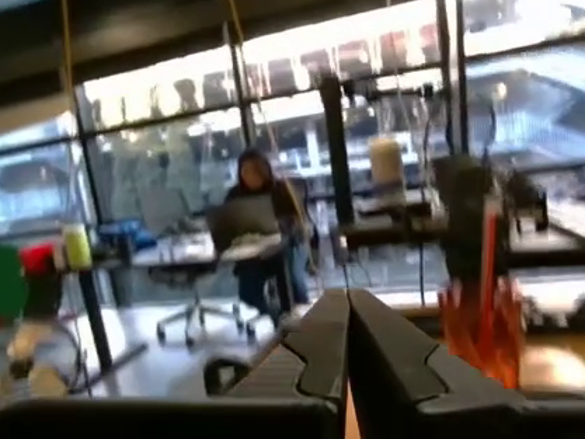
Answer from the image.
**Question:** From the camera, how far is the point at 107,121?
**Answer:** 421.8 centimeters.

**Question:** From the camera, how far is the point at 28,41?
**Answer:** 428.4 centimeters.

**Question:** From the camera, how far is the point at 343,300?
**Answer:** 9.7 centimeters.

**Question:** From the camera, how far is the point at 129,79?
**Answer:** 406.7 centimeters.

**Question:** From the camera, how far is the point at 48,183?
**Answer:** 450.5 centimeters.

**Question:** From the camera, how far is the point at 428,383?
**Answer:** 6.1 centimeters.

